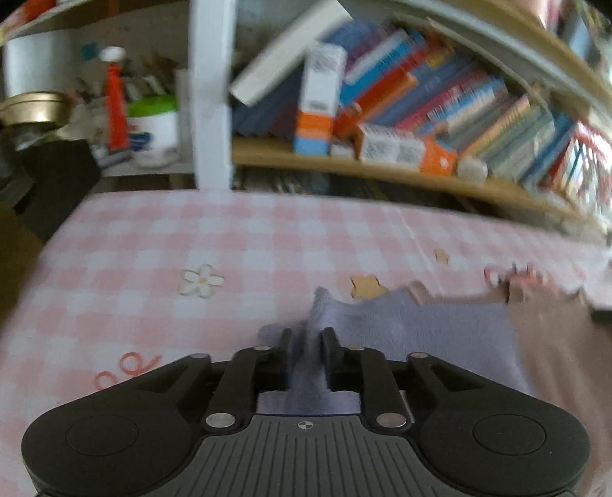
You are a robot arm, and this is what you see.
**Question:** By how much does the camera's distance to the green-lidded jar near (154, 125) exceed its distance to the pink checked table mat near (151, 248) in centimeters? A rough figure will do. Number only.
**Answer:** 10

**Question:** i need the depth for the white shelf post near (209, 92)
Use centimeters. A rough figure will do. Number only.
**Answer:** 28

**Question:** Compare the depth of pixel (91, 97) and the red bottle near (114, 106); which is closer to the camera?
**Answer:** red bottle near (114, 106)

**Question:** Tell me how far into the scene pixel (185, 386) sits, measured from the camera. Use centimeters. A rough figure will do. Number only.
**Answer:** 7

**Question:** Less than 70 cm between the lens and pixel (280, 212)? Reply YES or NO.
**Answer:** YES

**Question:** How much farther off is pixel (542, 154) than pixel (220, 413) in centimeters? A rough figure will do. Number only.
**Answer:** 36

